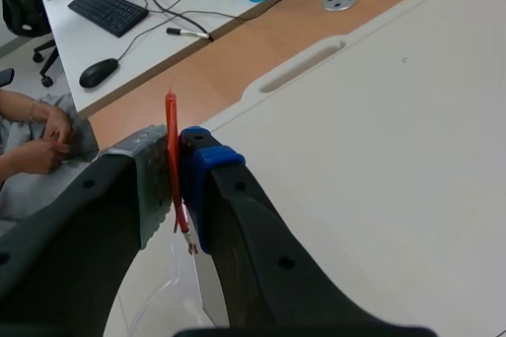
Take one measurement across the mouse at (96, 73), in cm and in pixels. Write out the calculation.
Physical span ≈ 10.0 cm
Endpoints: (81, 84), (116, 60)
Span in the image = √((116 - 81)² + (84 - 60)²) = 42 px
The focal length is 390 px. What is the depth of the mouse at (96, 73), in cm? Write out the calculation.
Depth = focal length · physical span / span in the image = 390 · 10.0 / 42 = 92.9 cm
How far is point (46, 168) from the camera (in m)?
0.998
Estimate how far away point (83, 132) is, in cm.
112.6
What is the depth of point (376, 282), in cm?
24.9
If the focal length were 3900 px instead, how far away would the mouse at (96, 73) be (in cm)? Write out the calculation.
Depth = focal length · physical span / span in the image = 3900 · 10.0 / 42 = 928.6 cm
